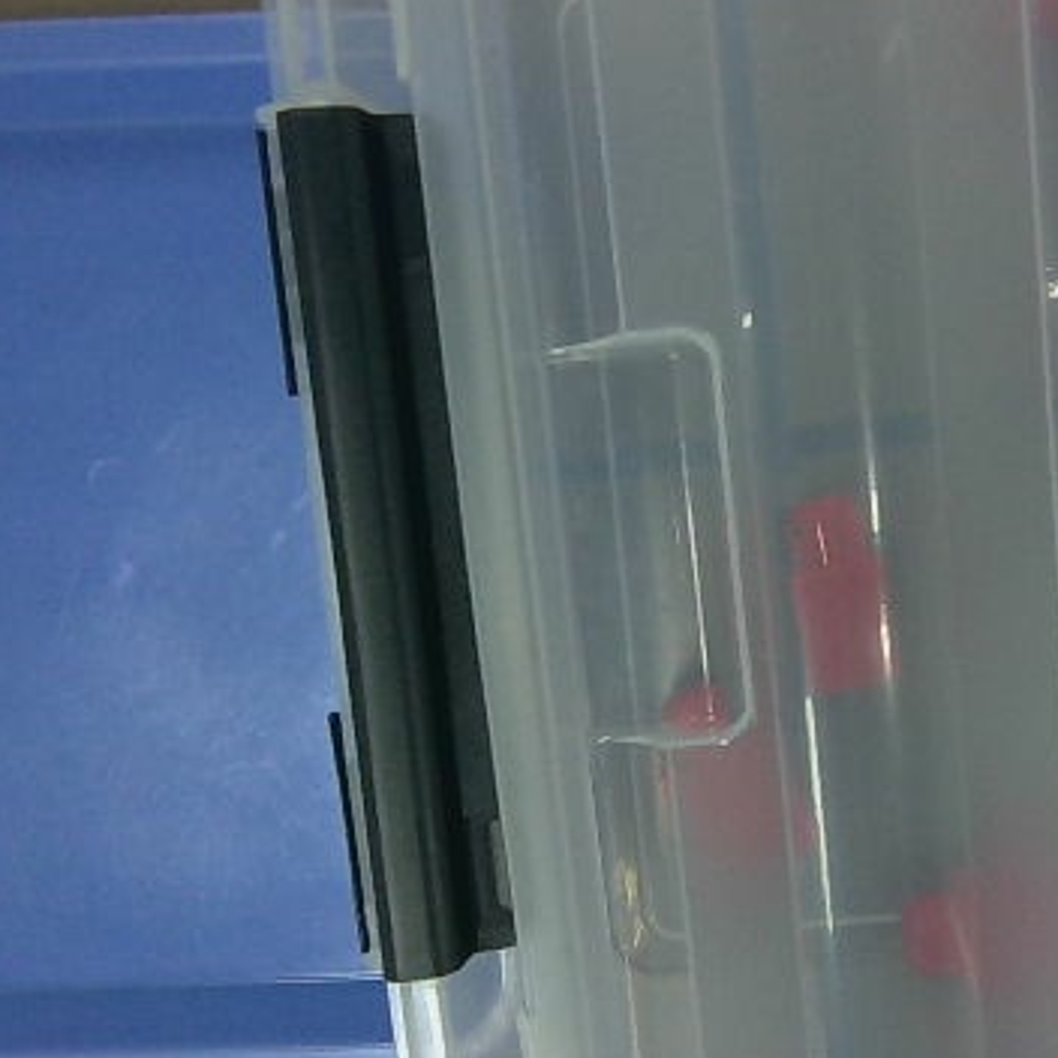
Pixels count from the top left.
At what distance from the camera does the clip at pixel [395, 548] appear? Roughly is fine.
Around 27 centimetres.
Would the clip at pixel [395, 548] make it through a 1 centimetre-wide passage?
Nope.
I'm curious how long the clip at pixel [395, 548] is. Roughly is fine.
Around 17 centimetres.
